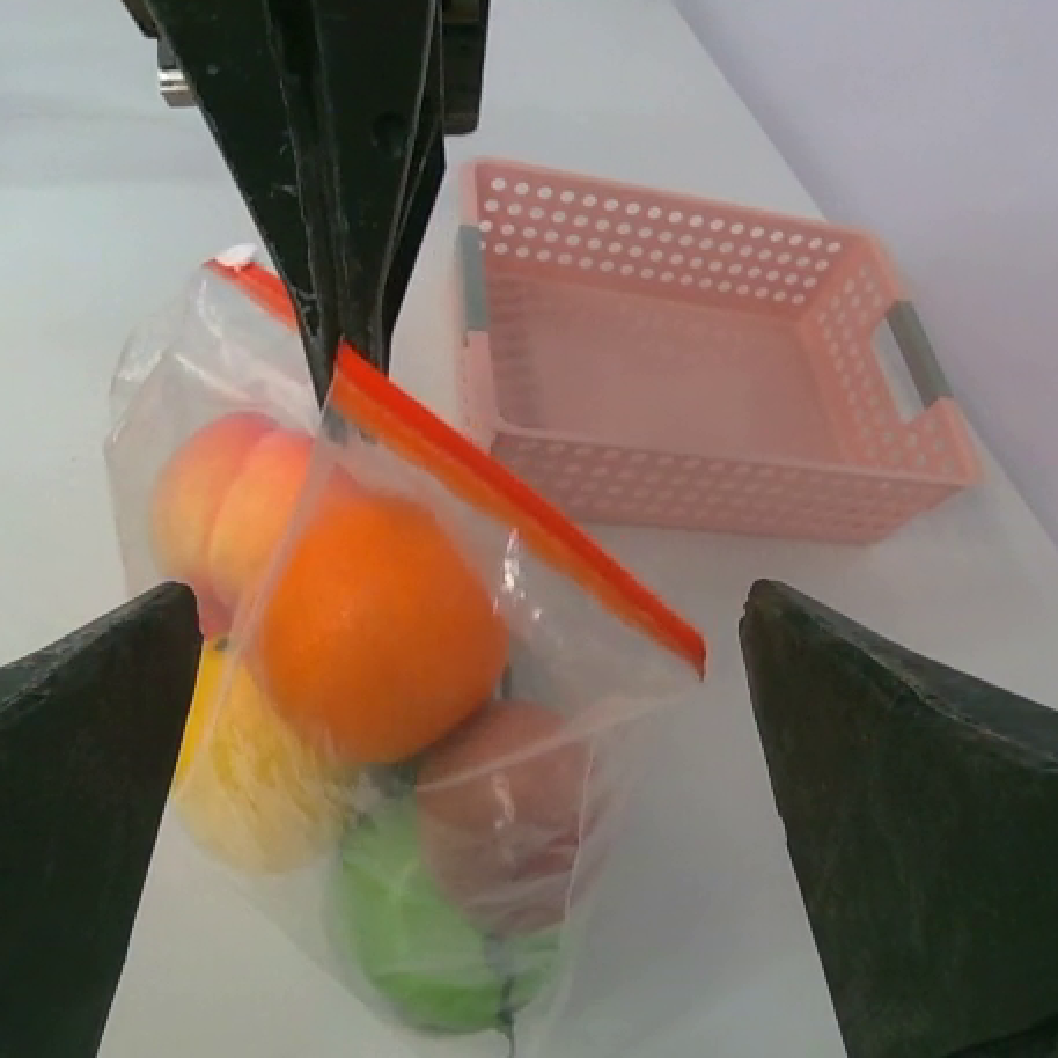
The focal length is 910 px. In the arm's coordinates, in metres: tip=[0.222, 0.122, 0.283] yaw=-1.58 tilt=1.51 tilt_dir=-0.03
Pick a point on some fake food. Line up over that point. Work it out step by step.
Fake food: pixel (369, 619)
Spot straight below the gripper: (314, 923)
Offset right in the image ≈ -0.011 m (as if seen from straight overhead; perspective puts the point's pixel right of the landing spot)
Offset up in the image ≈ 0.019 m
Image right, in the arm's axes = (cos(yaw), sin(yaw)) = (cos(-1.58), sin(-1.58)) = (-0.009, -1.000)
Image up, in the arm's axes = (-sin(yaw), cos(yaw)) = (1.000, -0.009)
Move = offset right · image right + offset up · image up = -0.011 · (-0.009, -1.000) + 0.019 · (1.000, -0.009) = (0.019, 0.011) m
New position = tip + move = (0.222, 0.122) + (0.019, 0.011) = (0.241, 0.133) m
Distance to move = √(0.019² + 0.011²) = 0.022 m
Lined up before moving (within 0.02 m)? 0.022 ≥ 0.02, so no
